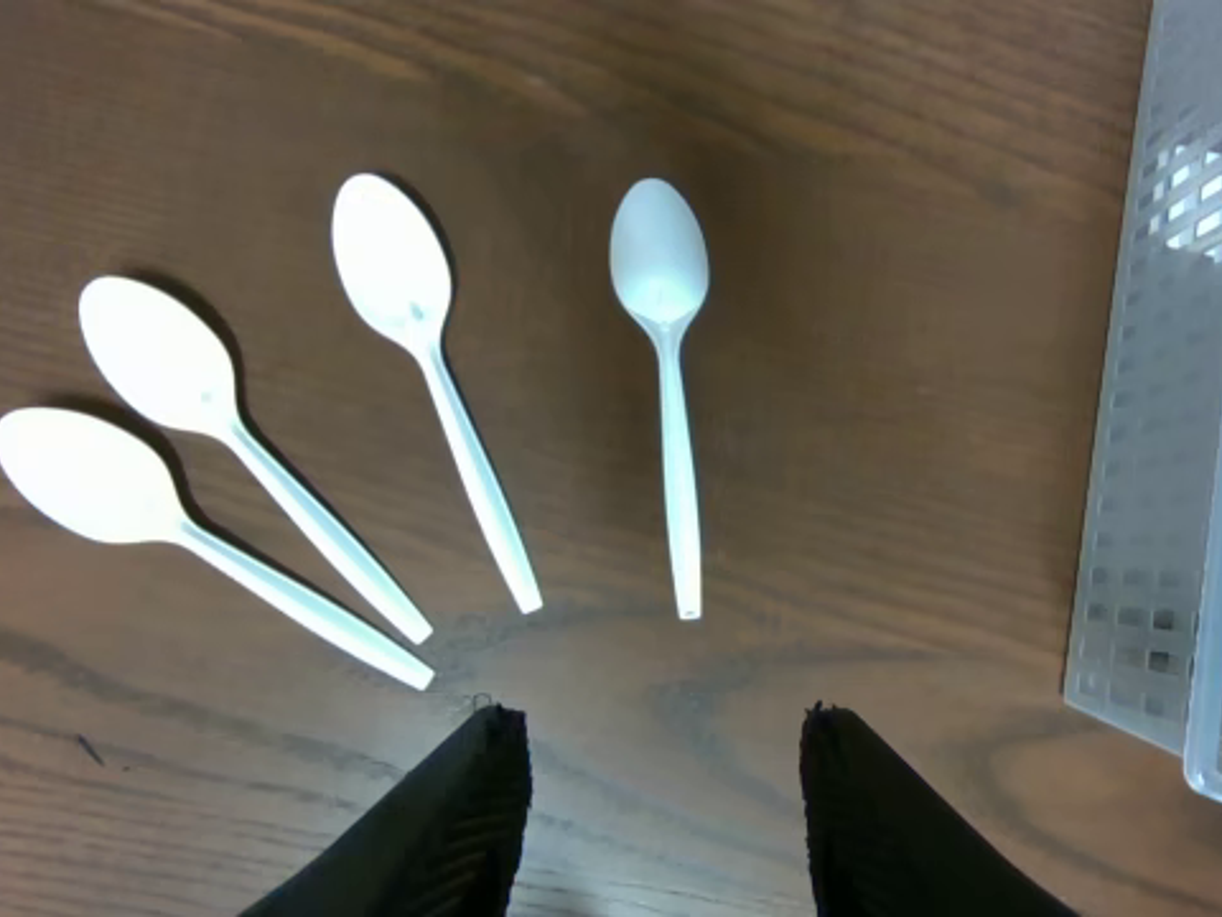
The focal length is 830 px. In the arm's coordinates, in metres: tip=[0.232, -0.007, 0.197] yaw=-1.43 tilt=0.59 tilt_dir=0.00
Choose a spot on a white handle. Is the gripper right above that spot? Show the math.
White handle: pixel (319, 523)
Going straight down, the gripper lands at: (596, 626)
Gap right in the image ≈ -0.100 m
Gap up in the image ≈ 0.035 m
Image right, in the arm's axes = (cos(yaw), sin(yaw)) = (cos(-1.43), sin(-1.43)) = (0.140, -0.990)
Image up, in the arm's axes = (-sin(yaw), cos(yaw)) = (0.990, 0.140)
Move = gap right × image right + gap up × image up = -0.100 × (0.140, -0.990) + 0.035 × (0.990, 0.140) = (0.021, 0.104) m
Target = tip + move = (0.232, -0.007) + (0.021, 0.104) = (0.253, 0.097) m
Length of the move = √(0.021² + 0.104²) = 0.106 m
Lined up (within 0.02 m)? 0.106 ≥ 0.02, so no
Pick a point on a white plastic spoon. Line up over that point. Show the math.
White plastic spoon: pixel (159, 352)
Going straight down, the gripper lands at: (596, 626)
Gap right in the image ≈ -0.158 m
Gap up in the image ≈ 0.094 m
Image right, in the arm's axes = (cos(yaw), sin(yaw)) = (cos(-1.43), sin(-1.43)) = (0.140, -0.990)
Image up, in the arm's axes = (-sin(yaw), cos(yaw)) = (0.990, 0.140)
Move = gap right × image right + gap up × image up = -0.158 × (0.140, -0.990) + 0.094 × (0.990, 0.140) = (0.071, 0.170) m
Target = tip + move = (0.232, -0.007) + (0.071, 0.170) = (0.303, 0.163) m
Length of the move = √(0.071² + 0.170²) = 0.184 m
Lined up before moving (within 0.02 m)? 0.184 ≥ 0.02, so no
